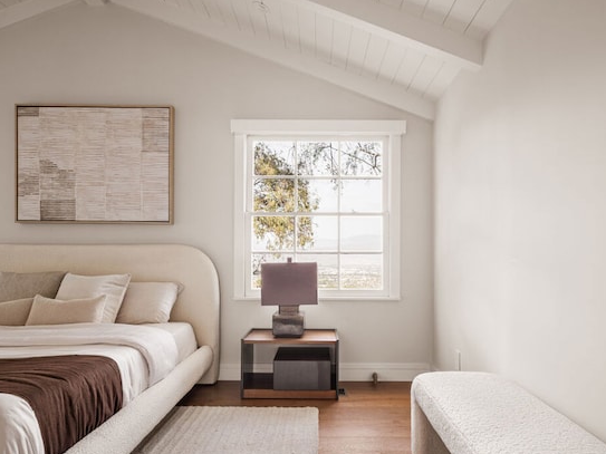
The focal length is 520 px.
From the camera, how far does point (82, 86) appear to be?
4.32m

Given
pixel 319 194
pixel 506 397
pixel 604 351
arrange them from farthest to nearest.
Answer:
pixel 319 194 > pixel 506 397 > pixel 604 351

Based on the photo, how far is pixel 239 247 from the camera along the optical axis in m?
4.27

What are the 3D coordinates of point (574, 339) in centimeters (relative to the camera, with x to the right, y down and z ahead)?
(104, 43, 197)

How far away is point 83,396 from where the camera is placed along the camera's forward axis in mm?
2246

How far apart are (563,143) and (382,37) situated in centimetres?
158

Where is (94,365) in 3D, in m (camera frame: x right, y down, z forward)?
(-0.98, 0.65, 2.49)

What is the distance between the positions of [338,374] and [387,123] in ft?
6.68

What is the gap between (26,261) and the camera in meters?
4.16

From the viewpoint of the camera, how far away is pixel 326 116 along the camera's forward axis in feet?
14.0

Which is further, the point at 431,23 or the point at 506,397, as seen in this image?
the point at 431,23

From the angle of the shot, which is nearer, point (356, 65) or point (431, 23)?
point (431, 23)

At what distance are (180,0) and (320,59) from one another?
1163 millimetres

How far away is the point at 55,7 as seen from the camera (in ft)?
14.1

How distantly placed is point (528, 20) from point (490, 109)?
584 millimetres

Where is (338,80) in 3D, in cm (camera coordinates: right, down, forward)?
(29, -118, 420)

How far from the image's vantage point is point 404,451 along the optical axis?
113 inches

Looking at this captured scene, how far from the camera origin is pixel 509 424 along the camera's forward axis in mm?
1913

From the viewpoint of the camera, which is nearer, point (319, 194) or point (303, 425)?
point (303, 425)

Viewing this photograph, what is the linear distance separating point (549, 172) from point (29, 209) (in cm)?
387

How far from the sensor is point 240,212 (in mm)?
4282

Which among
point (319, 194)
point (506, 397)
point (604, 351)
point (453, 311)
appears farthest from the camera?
point (319, 194)

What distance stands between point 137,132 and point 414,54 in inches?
88.8
